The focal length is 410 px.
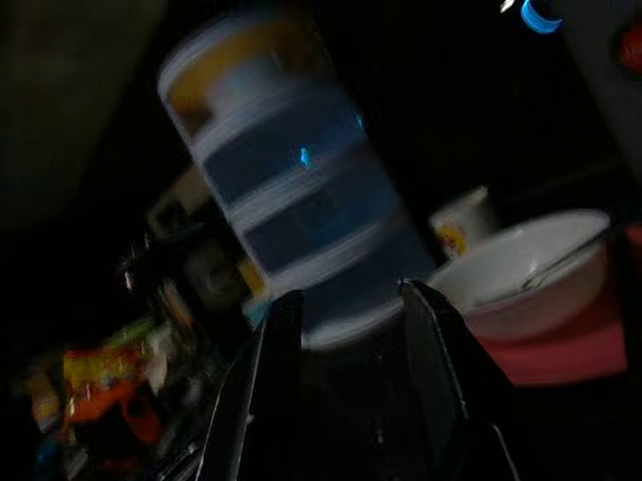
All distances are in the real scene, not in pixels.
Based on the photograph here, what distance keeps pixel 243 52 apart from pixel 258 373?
508 millimetres

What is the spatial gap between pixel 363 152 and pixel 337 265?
0.515ft

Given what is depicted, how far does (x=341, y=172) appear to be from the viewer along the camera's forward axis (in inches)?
21.05

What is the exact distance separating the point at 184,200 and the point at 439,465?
96.6cm

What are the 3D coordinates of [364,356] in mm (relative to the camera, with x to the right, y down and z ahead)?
(50, 137, 456)

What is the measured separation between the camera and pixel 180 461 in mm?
452

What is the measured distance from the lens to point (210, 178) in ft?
1.835

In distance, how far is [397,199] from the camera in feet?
1.875

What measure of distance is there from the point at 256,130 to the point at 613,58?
36.6 cm

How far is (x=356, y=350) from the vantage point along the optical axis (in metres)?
0.480

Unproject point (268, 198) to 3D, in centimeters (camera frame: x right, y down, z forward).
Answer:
(-6.6, -4.5, 52.5)

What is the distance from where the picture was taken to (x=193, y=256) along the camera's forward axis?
773mm

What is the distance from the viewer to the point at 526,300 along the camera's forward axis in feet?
0.886

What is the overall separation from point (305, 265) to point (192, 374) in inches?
12.35

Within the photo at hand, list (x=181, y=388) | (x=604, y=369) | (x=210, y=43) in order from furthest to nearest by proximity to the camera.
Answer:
(x=181, y=388)
(x=210, y=43)
(x=604, y=369)

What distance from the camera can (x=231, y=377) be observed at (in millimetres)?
76

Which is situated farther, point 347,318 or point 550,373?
point 347,318

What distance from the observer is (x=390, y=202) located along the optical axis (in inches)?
22.23

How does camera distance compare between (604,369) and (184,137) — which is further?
(184,137)

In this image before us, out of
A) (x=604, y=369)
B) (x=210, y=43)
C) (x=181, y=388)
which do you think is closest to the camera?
(x=604, y=369)

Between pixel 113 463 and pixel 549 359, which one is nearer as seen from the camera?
pixel 549 359

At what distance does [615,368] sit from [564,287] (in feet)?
0.181

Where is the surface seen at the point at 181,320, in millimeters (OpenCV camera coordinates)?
(-254, 158, 744)
